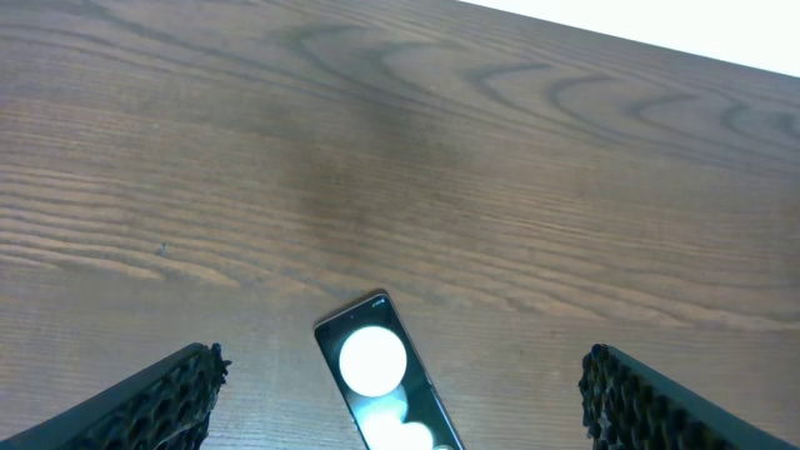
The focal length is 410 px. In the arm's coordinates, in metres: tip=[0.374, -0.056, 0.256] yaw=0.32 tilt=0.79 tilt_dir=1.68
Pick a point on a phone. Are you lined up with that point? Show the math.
Phone: at (375, 374)
Where the gripper would land if it went straight down: (335, 357)
Gap right in the picture ≈ 0.034 m
Gap up in the picture ≈ -0.012 m
Picture right, in the arm's axes = (cos(yaw), sin(yaw)) = (cos(0.32), sin(0.32)) = (0.949, 0.315)
Picture up, in the arm's axes = (-sin(yaw), cos(yaw)) = (-0.315, 0.949)
Move = gap right × picture right + gap up × picture up = 0.034 × (0.949, 0.315) + (-0.012) × (-0.315, 0.949) = (0.036, -0.001) m
Goal = tip + move = (0.374, -0.056) + (0.036, -0.001) = (0.410, -0.057) m
Distance to move = √(0.036² + (-0.001)²) = 0.036 m
Lined up (within 0.02 m)? 0.036 ≥ 0.02, so no
